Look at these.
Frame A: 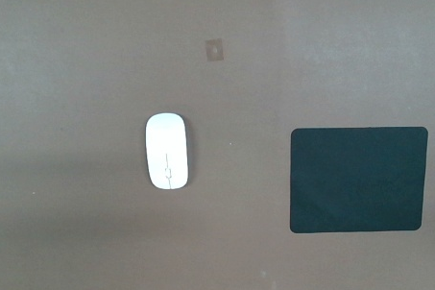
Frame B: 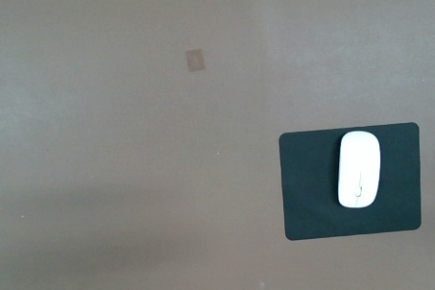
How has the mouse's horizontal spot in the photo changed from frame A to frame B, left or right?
Right
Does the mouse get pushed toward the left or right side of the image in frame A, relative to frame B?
Left
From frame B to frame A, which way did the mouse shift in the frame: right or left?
Left
